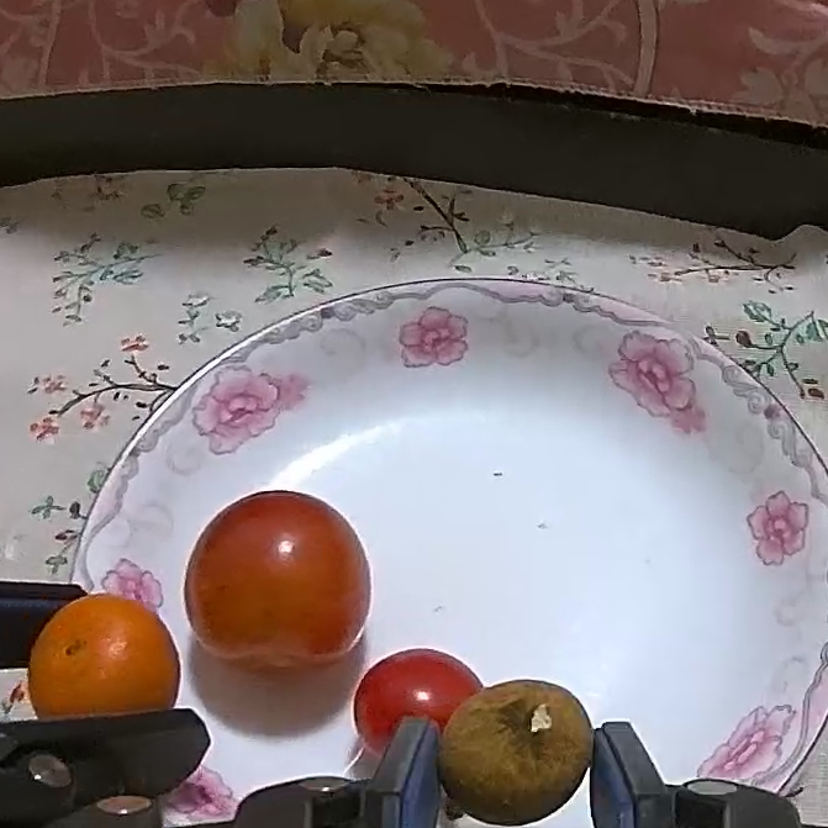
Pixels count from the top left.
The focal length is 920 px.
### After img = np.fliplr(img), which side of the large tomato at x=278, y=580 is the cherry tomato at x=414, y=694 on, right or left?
Left

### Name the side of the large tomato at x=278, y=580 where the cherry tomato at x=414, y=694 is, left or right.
Right

